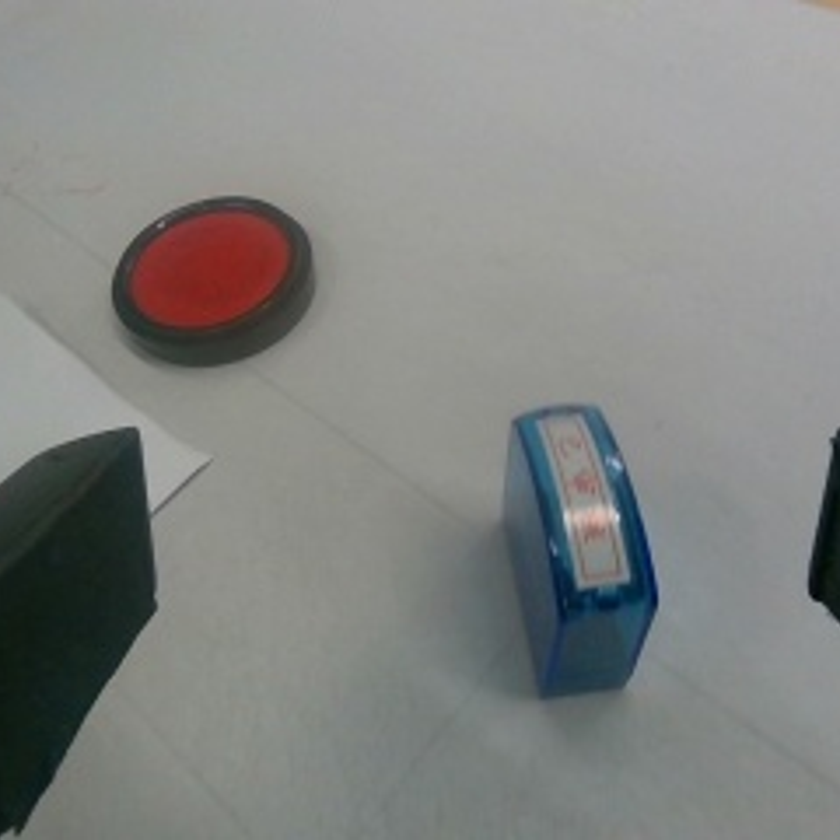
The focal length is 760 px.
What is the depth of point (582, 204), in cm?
27.9
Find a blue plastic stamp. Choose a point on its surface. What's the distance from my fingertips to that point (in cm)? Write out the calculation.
Where the fingertips would meet: at (471, 463), depth ~ 11.2 cm
Blue plastic stamp: at (575, 530), depth ~ 14.5 cm
Forward = object depth - fingertip depth = 14.5 - 11.2 = 3.3 cm
Right of the fingertips ~ 2.2 cm
Down from the fingertips ~ 1.5 cm
Total distance = sqrt(forward**2 + right**2 + down**2) = sqrt(3.3**2 + 2.2**2 + 1.5**2) = 4.2 cm
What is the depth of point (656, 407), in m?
0.227
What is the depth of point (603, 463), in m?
0.153
